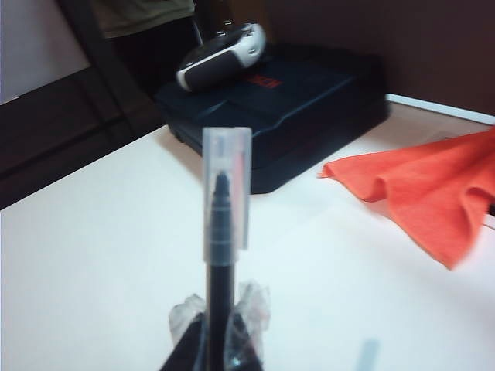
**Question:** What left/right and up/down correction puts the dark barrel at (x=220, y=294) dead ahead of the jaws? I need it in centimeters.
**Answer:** 0.0 cm to the right, then 0.8 cm up

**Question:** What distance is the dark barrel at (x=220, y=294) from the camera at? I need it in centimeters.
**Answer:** approx. 9.4 cm

